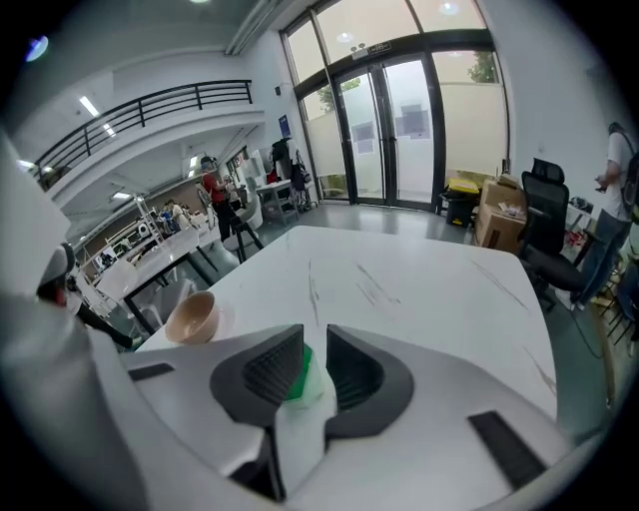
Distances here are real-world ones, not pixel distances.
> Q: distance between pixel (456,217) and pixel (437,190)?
roughly 1.7 ft
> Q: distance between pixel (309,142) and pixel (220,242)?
roughly 9.7 ft
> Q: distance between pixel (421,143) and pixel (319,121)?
roughly 6.6 ft
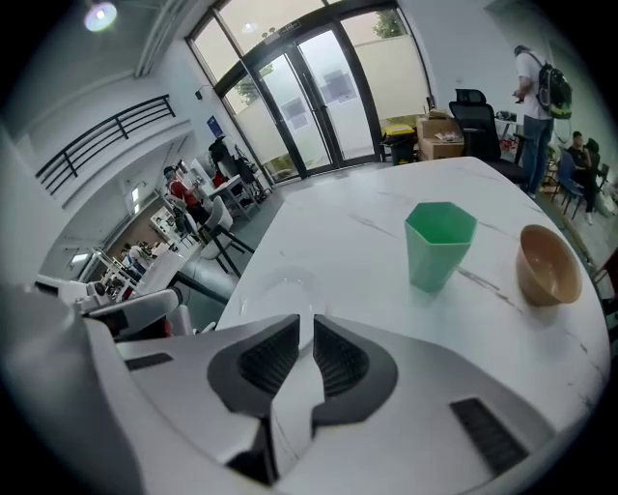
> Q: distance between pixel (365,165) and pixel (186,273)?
roughly 13.0 ft
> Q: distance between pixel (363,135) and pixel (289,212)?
roughly 8.4 ft
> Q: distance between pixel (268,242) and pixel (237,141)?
roughly 11.1 ft
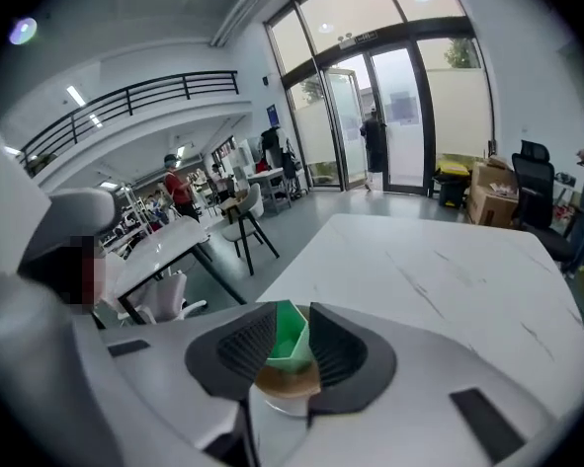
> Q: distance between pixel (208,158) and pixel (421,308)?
roughly 23.0 ft
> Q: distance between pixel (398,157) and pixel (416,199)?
roughly 2.5 ft
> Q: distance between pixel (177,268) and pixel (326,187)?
roughly 11.0 ft
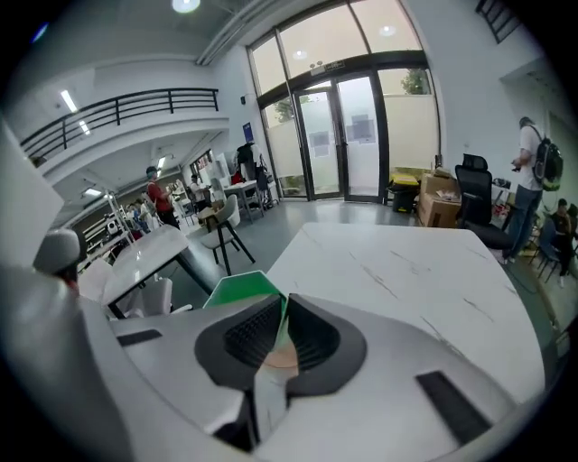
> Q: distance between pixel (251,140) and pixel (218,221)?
roughly 8.2 ft
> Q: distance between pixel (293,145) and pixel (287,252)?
roughly 10.1 ft
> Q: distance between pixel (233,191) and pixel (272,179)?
roughly 3.2 ft
